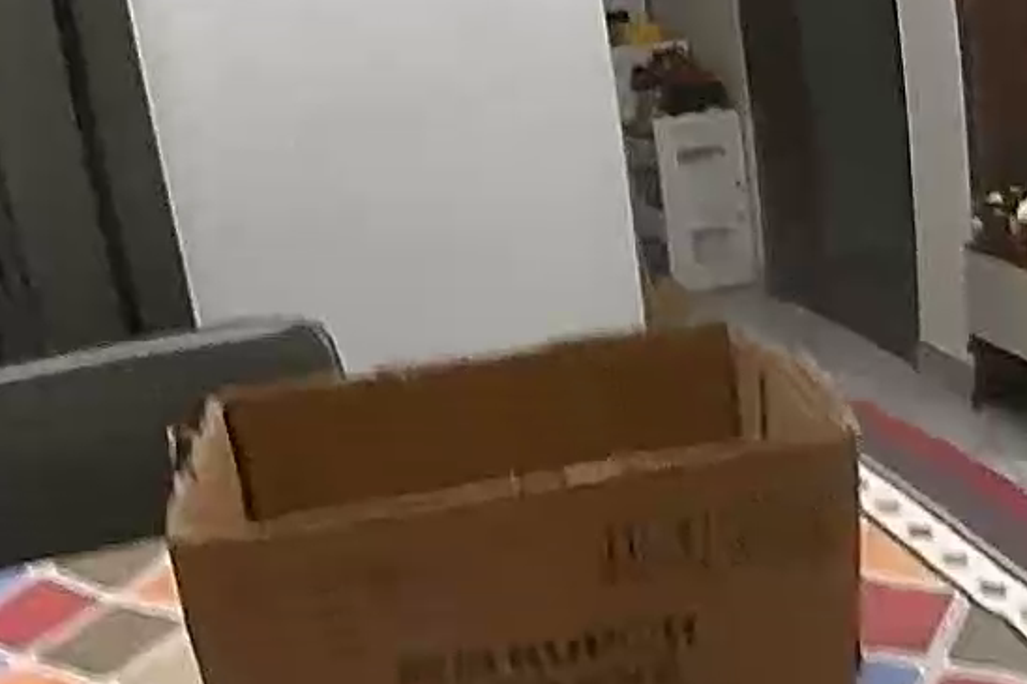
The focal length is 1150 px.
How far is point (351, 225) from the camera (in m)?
1.439
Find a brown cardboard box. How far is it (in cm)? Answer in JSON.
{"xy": [559, 589], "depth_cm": 36.9}
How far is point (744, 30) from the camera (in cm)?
321.6
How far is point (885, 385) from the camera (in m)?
2.688
